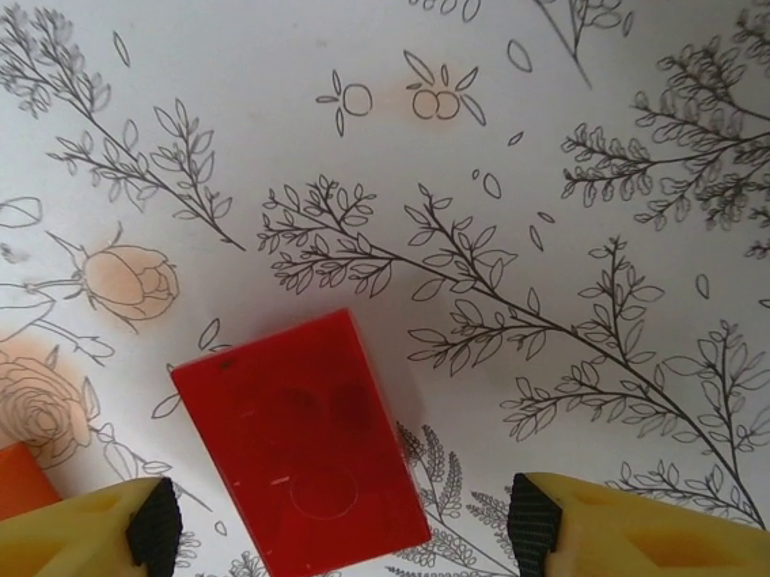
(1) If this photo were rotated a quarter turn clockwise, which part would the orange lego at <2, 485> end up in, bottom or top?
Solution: Top
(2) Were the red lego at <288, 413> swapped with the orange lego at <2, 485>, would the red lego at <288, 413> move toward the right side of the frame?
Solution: No
